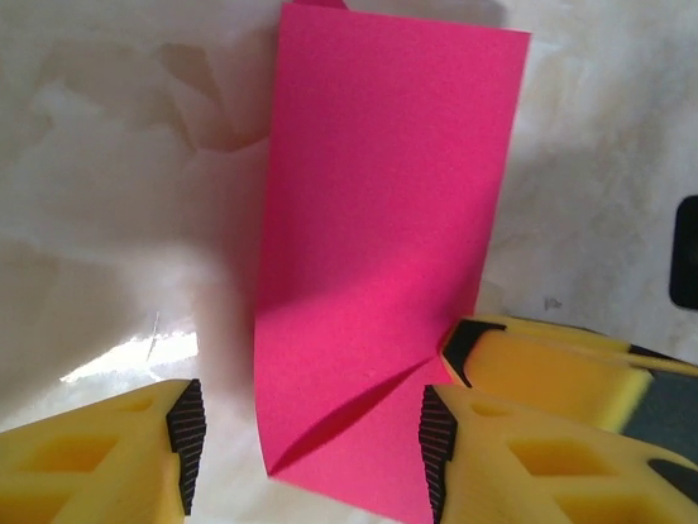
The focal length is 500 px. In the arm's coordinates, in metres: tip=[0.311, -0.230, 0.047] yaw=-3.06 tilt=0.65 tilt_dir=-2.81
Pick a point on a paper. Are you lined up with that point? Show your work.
Paper: at (395, 106)
Where the gripper would land if lowered vertically: (231, 333)
Gap right in the image ≈ 0.038 m
Gap up in the image ≈ 0.053 m
Image right, in the arm's axes = (cos(yaw), sin(yaw)) = (cos(-3.06), sin(-3.06)) = (-0.997, -0.082)
Image up, in the arm's axes = (-sin(yaw), cos(yaw)) = (0.082, -0.997)
Move = gap right * image right + gap up * image up = 0.038 * (-0.997, -0.082) + 0.053 * (0.082, -0.997) = (-0.034, -0.056) m
Goal = tip + move = (0.311, -0.230) + (-0.034, -0.056) = (0.277, -0.286) m
Length of the move = sqrt((-0.034)^2 + (-0.056)^2) = 0.066 m
Lined up (within 0.02 m)? 0.066 >= 0.02, so no
